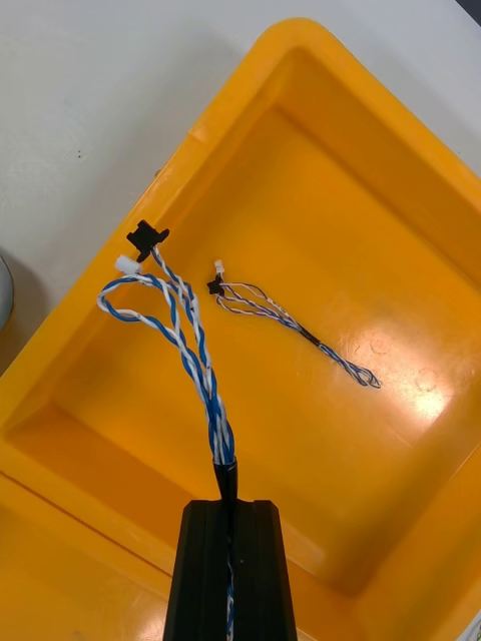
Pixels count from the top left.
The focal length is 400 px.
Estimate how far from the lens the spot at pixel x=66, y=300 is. 21.4 cm
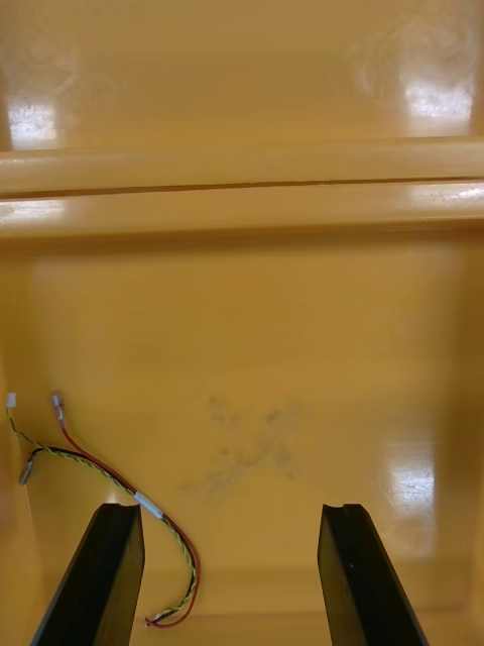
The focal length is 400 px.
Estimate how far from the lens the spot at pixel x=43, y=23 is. 19.4 cm
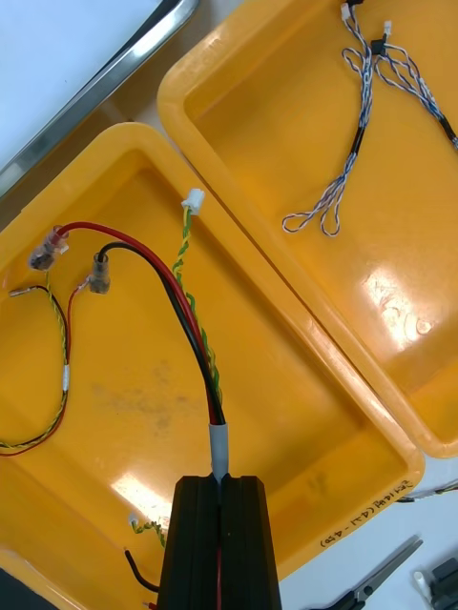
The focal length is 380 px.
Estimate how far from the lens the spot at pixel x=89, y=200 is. 25.6 cm
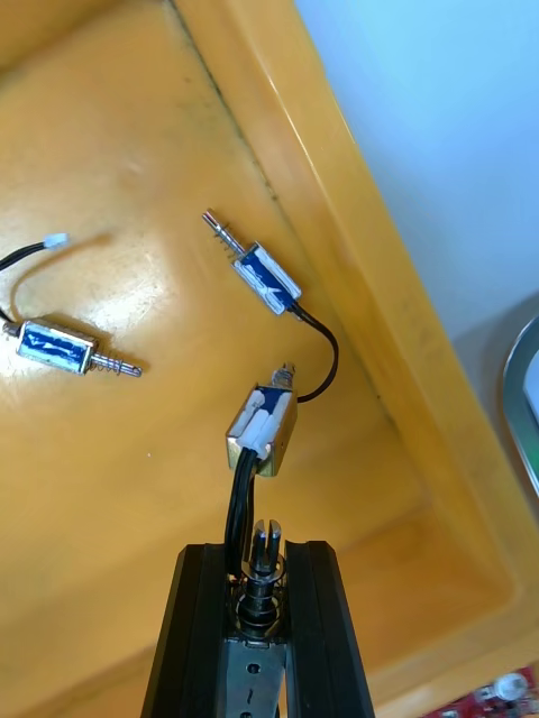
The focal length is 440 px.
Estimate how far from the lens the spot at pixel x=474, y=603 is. 17.5 cm
